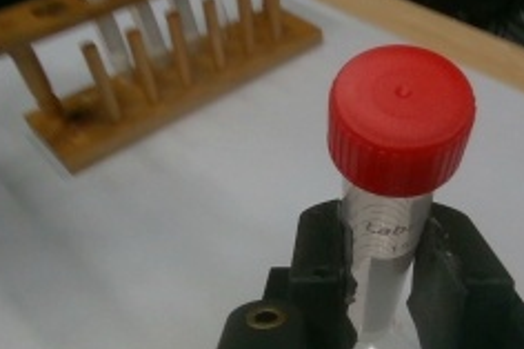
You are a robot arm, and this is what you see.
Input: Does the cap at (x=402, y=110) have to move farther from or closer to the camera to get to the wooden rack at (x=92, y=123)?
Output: farther
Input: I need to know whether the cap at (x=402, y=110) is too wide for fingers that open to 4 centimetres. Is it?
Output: no
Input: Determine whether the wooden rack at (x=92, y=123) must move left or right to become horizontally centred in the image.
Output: right
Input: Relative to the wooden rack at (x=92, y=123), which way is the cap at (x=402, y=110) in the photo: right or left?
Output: right
